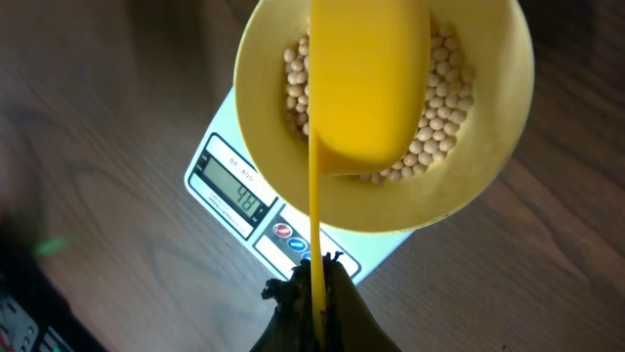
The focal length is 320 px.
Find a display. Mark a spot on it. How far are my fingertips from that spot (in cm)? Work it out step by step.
Where the fingertips would meet: at (308, 291), depth ≈ 9.5 cm
Display: at (235, 191), depth ≈ 23.5 cm
Forward = object depth − fingertip depth = 23.5 − 9.5 = 14.0 cm
Right of the fingertips ≈ -5.4 cm
Down from the fingertips ≈ -2.2 cm
Straight-line distance = √(forward² + right² + down²) = √(14.0² + (-5.4)² + (-2.2)²) = 15.2 cm
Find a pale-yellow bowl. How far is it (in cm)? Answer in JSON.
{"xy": [406, 204], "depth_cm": 14.8}
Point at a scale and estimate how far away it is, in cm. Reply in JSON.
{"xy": [268, 225], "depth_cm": 23.1}
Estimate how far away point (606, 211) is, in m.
0.176
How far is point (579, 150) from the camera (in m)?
0.175
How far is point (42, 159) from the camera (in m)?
0.330
